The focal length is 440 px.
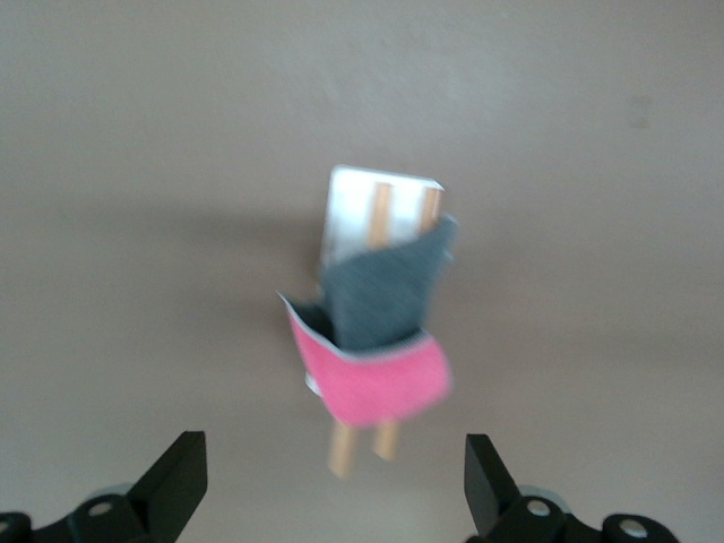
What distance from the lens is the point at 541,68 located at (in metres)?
0.400

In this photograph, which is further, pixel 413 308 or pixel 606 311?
pixel 606 311

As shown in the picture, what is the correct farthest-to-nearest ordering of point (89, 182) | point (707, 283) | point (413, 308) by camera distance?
point (707, 283) → point (89, 182) → point (413, 308)

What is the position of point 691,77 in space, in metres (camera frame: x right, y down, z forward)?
(0.307, -0.187, 0.410)

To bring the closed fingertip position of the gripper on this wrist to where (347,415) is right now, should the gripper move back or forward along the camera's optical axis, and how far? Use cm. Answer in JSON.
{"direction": "forward", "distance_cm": 17.4}

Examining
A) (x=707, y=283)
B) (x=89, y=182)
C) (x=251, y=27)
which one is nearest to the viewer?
(x=251, y=27)

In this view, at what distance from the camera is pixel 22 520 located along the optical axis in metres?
0.098

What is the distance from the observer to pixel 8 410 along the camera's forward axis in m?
0.465

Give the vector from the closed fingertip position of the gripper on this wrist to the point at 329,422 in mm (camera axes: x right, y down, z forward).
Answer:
(-30, 102, 328)

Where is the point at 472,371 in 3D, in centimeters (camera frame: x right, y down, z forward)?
(11.8, 10.6, 48.4)

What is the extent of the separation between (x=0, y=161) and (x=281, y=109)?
0.852ft

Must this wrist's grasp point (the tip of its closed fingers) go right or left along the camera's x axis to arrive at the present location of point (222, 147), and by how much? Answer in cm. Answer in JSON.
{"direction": "left", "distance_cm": 12.2}

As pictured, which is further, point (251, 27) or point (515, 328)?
point (515, 328)

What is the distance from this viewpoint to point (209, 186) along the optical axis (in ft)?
1.354

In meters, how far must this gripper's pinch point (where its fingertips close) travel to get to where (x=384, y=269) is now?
0.165

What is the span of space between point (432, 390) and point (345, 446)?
0.082 m

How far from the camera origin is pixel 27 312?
43.7cm

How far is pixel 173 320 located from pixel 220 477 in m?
0.198

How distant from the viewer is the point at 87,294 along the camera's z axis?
0.435 m

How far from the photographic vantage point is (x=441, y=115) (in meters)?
0.407

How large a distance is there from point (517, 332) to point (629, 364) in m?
0.142

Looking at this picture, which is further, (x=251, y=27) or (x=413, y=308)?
(x=251, y=27)

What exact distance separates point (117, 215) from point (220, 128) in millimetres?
130

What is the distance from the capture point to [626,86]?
409 mm

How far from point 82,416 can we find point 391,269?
0.396m

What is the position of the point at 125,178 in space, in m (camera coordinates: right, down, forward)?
(-0.224, -0.091, 0.406)

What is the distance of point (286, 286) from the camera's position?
444mm
